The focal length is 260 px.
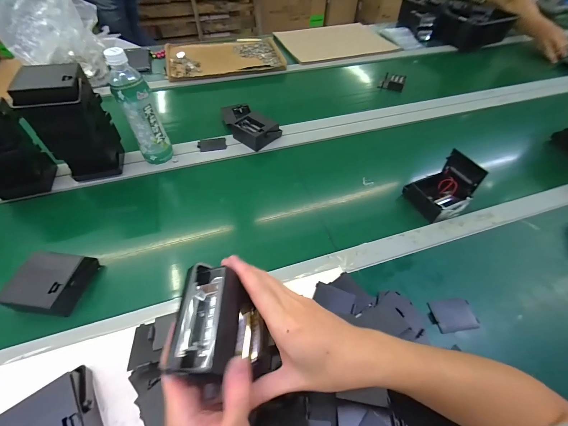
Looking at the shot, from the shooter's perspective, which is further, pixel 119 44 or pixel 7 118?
pixel 119 44

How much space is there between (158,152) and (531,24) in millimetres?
1648

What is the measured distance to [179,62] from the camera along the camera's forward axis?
90.9 cm

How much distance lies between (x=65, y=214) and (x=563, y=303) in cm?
96.7

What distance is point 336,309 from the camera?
1.277ft

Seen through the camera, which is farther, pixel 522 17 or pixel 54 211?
pixel 522 17

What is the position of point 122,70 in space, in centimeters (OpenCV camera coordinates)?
(-27.5, -24.4, 45.0)

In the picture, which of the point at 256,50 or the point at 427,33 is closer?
the point at 256,50

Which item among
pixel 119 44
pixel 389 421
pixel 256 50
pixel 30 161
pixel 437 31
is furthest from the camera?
pixel 119 44

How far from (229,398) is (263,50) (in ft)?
3.606

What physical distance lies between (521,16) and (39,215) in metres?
1.929

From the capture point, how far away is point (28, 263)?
40.4 centimetres

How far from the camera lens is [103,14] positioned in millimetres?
1572

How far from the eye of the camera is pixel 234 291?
0.794 ft

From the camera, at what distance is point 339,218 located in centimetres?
52.6

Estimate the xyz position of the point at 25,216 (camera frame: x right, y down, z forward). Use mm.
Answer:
(-550, 7, 560)

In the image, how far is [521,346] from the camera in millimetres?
493

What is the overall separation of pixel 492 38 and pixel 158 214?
1491mm

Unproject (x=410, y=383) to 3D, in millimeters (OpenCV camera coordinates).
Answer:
(110, 148, 228)

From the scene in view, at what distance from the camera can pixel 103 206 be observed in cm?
62.6

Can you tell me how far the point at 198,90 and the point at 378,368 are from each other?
84.6cm

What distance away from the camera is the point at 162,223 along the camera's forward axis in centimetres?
69.4

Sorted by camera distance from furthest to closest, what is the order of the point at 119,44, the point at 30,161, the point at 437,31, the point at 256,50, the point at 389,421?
the point at 119,44 > the point at 437,31 > the point at 256,50 > the point at 30,161 > the point at 389,421
